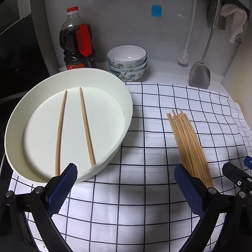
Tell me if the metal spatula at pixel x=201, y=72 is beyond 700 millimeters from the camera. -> no
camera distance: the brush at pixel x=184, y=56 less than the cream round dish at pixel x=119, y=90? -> no
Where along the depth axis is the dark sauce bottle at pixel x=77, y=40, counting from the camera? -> Estimated at 249 millimeters.
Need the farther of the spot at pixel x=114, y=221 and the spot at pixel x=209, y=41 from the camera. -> My answer is the spot at pixel x=209, y=41.
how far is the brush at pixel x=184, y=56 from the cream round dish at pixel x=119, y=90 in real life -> Looks like 302 millimeters.
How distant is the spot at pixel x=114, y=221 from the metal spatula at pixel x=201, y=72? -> ~472 millimeters
